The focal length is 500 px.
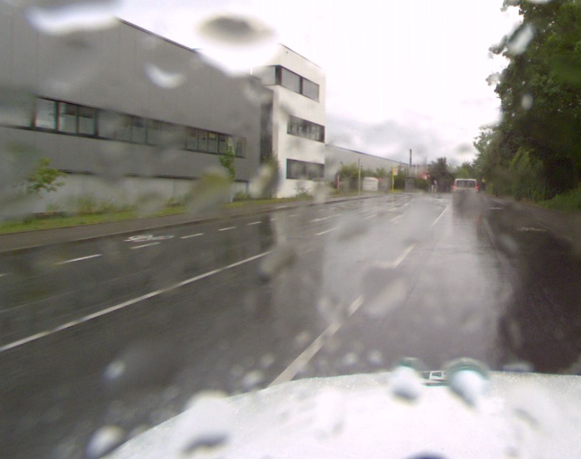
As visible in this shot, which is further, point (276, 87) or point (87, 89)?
point (276, 87)

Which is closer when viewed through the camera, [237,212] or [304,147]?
[237,212]

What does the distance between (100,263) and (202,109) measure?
76.2 ft

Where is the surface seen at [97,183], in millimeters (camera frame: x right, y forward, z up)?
(-8331, 26634, 2260)

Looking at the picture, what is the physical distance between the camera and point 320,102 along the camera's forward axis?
49.0m

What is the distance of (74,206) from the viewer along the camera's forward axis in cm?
2324

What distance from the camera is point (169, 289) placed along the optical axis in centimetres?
813

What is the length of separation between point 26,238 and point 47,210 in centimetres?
855

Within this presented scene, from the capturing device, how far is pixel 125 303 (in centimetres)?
738

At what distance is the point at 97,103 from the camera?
26076mm

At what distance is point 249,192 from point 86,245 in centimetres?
1942

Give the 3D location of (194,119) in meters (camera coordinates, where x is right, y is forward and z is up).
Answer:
(-5.18, 31.83, 6.46)

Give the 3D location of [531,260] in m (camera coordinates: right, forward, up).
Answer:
(4.78, 9.34, -0.67)

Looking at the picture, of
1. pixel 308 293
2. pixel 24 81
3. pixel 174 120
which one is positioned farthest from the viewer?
pixel 174 120

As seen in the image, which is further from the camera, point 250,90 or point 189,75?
point 250,90

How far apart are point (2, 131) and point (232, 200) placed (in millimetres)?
11971

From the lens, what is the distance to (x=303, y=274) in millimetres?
8782

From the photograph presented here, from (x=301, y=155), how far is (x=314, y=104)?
549cm

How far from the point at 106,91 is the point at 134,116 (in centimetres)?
193

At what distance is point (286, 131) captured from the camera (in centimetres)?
4321

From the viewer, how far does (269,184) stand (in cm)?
4058

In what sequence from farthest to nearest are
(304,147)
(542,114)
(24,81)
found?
(304,147) > (24,81) > (542,114)

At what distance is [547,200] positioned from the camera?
89.3ft
